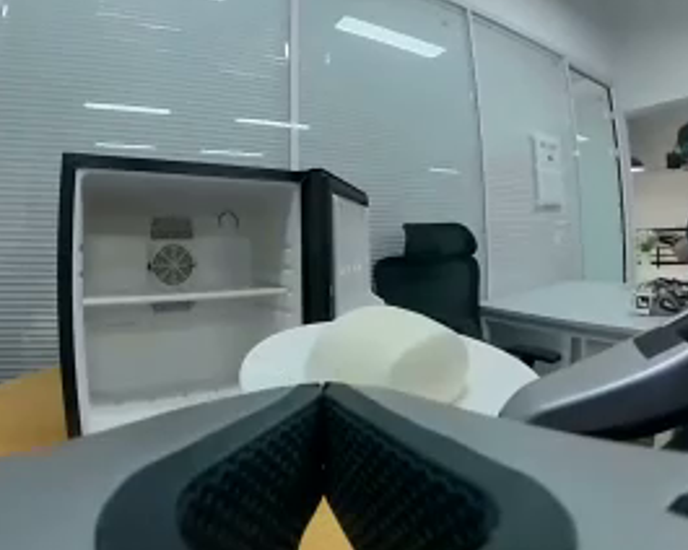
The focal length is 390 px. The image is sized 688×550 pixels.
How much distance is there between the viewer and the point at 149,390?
0.706 meters

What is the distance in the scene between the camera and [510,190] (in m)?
2.037

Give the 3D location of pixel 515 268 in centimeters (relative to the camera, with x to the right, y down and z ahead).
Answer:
(93.6, -1.6, 207.7)

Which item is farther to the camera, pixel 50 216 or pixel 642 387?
pixel 50 216

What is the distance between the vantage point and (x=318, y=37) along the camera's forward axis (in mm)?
1377

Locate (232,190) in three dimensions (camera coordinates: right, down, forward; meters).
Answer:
(-0.194, -0.144, 0.650)

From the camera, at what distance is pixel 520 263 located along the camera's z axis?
210.6 centimetres

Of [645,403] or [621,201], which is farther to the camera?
[621,201]

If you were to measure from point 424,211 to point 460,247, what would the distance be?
0.814 ft

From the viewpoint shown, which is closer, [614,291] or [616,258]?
[614,291]

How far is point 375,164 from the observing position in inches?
61.03

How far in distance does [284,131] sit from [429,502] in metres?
1.401

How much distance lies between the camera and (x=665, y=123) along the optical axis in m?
2.811

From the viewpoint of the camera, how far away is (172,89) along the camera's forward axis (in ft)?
3.669

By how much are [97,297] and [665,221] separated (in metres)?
4.094

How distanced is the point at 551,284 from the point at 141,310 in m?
2.292

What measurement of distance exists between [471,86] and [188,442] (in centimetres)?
215.9

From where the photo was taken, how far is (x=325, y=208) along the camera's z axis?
0.660 metres

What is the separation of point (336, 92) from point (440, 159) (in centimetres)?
60.2

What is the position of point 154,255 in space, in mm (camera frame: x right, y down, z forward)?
(-369, -29, 718)

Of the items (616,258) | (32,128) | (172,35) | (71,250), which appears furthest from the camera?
(616,258)

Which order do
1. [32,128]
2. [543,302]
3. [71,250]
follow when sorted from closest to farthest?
1. [71,250]
2. [32,128]
3. [543,302]

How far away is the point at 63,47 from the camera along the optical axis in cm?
92.2
